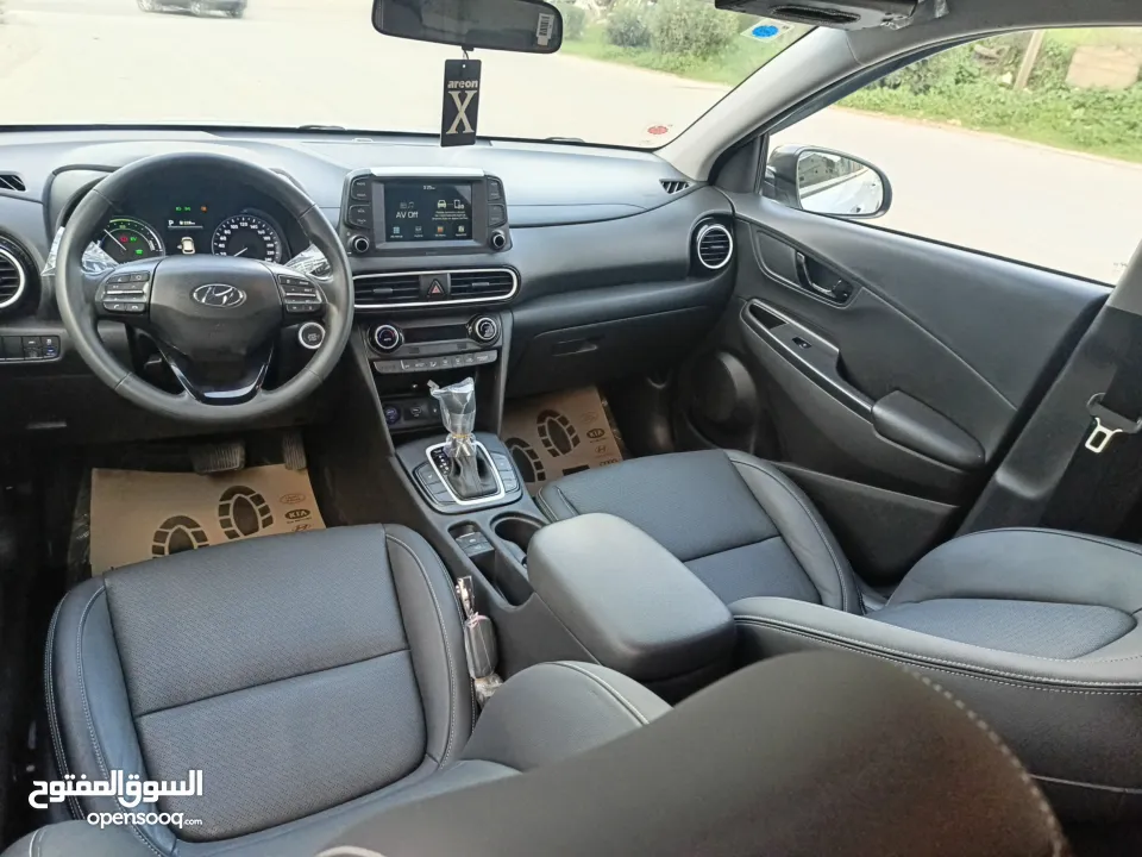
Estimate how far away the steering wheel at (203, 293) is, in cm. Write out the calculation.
Edges: (54, 289), (353, 289)
True span: about 42.1 cm
Span in pixels = 353 - 54 = 299 px
Focal length: about 790 px
Distance = focal length * true span / span in pixels = 790 * 42.1 / 299 = 111.2 cm
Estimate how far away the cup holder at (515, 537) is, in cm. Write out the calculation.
Edges: (537, 519), (519, 562)
True span: about 7.6 cm
Span in pixels = sqrt((537 - 519)^2 + (562 - 519)^2) = 47 px
Distance = focal length * true span / span in pixels = 790 * 7.6 / 47 = 127.7 cm
